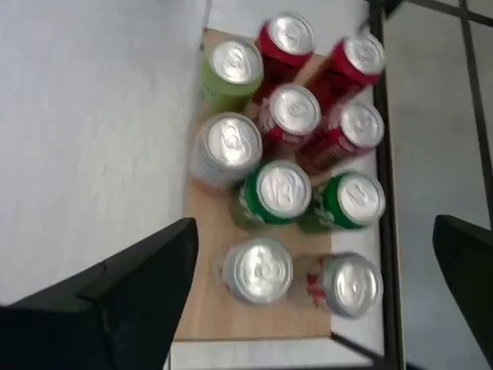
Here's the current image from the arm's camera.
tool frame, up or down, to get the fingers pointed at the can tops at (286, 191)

Down.

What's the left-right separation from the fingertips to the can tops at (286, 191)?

1.0 centimetres left.

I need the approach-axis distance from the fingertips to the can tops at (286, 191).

21.9 centimetres.

